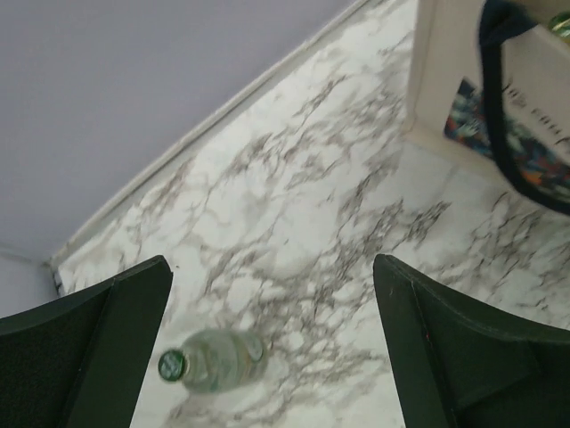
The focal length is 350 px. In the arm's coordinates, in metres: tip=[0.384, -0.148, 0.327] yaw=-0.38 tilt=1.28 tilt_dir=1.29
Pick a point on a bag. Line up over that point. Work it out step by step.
Bag: at (490, 88)
Where the gripper would land: (362, 325)
Offset right in the picture ≈ 0.132 m
Offset up in the picture ≈ 0.142 m
Picture right, in the arm's axes = (cos(yaw), sin(yaw)) = (cos(-0.38), sin(-0.38)) = (0.929, -0.371)
Picture up, in the arm's axes = (-sin(yaw), cos(yaw)) = (0.371, 0.929)
Move = offset right * picture right + offset up * picture up = 0.132 * (0.929, -0.371) + 0.142 * (0.371, 0.929) = (0.175, 0.083) m
Target = tip + move = (0.384, -0.148) + (0.175, 0.083) = (0.559, -0.065) m
Distance to move = sqrt(0.175^2 + 0.083^2) = 0.194 m
Lined up before the move (within 0.02 m)? 0.194 >= 0.02, so no
